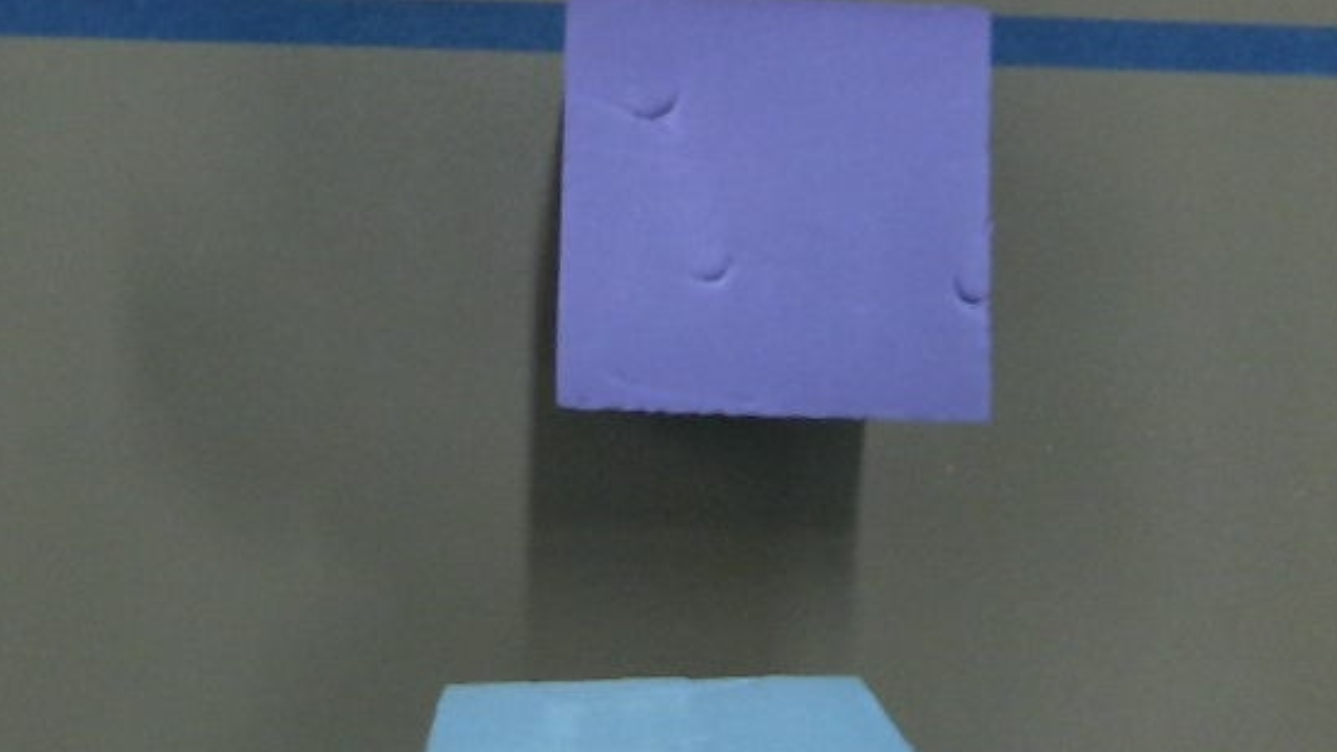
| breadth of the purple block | 6.0 centimeters |
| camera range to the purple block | 16.0 centimeters |
